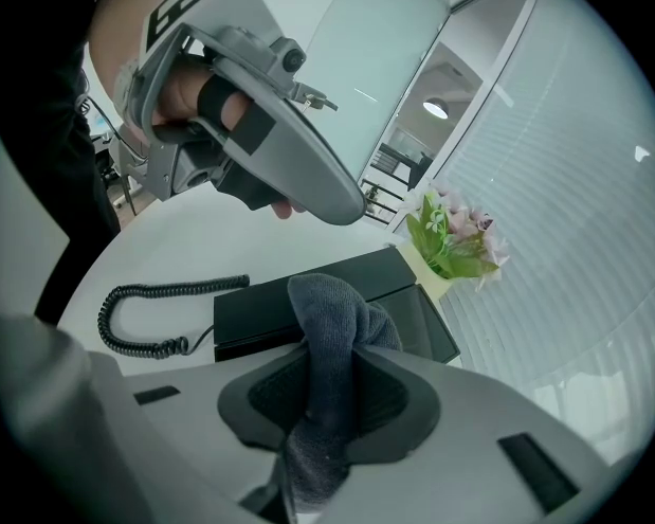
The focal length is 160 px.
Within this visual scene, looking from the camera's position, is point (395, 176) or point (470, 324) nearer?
point (470, 324)

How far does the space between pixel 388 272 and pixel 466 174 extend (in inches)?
17.20

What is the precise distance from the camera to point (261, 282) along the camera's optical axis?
0.191 metres

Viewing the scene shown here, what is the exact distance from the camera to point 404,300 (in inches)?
5.10

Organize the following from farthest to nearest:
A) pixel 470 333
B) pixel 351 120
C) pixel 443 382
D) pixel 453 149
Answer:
pixel 351 120, pixel 453 149, pixel 470 333, pixel 443 382

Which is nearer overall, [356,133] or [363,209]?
[363,209]

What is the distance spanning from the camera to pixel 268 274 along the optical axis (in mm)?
202

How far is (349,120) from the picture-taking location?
950mm

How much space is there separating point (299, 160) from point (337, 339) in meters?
0.103

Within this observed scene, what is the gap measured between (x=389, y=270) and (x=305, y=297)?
3.37 inches

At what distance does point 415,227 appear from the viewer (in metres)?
0.243

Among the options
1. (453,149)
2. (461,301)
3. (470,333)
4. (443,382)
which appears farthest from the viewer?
(453,149)

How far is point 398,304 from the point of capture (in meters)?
0.128

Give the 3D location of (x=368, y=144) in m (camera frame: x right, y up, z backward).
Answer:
(0.327, 0.942, -1.088)

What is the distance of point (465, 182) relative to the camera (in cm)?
32.0

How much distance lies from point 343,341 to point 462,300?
0.340 m

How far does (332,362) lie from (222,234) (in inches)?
8.85

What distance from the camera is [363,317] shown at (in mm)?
110

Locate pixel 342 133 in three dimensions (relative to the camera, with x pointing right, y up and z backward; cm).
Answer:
(11.0, 98.1, -102.8)

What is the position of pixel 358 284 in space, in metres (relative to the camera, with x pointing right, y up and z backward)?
(0.027, -0.020, -0.140)

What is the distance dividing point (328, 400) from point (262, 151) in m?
0.132

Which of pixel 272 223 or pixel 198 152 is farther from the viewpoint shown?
pixel 272 223

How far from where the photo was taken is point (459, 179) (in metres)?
0.337
